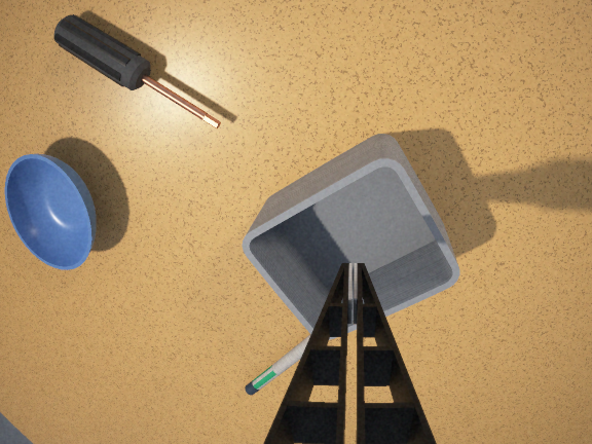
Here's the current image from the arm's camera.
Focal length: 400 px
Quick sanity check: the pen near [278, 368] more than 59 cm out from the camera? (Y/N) N
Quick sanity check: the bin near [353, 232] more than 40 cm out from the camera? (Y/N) N
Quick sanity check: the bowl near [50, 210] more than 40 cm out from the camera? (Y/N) N
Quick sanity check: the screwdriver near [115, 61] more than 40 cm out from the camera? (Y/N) N
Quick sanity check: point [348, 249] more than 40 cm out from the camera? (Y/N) N
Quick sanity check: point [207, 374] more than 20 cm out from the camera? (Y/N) Y
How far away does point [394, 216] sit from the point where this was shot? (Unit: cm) 24.0 cm
